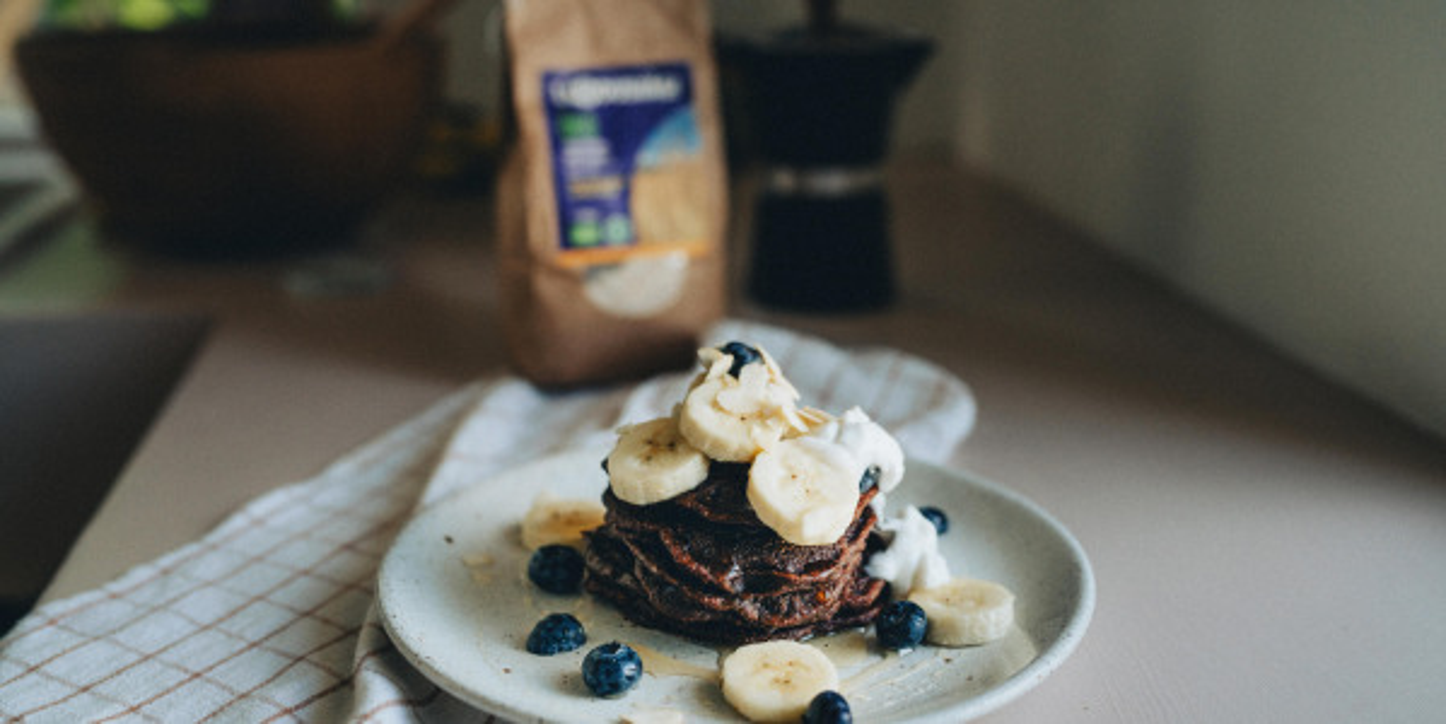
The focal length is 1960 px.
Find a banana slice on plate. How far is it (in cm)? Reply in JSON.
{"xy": [805, 491], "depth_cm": 60.5}
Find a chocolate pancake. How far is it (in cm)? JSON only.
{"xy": [727, 568], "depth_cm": 61.6}
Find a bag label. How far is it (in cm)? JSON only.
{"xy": [624, 162], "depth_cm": 87.6}
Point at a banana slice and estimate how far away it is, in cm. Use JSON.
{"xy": [966, 611], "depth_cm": 60.6}
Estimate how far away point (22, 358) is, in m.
1.02
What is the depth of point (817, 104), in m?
0.95
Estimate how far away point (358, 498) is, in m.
0.76
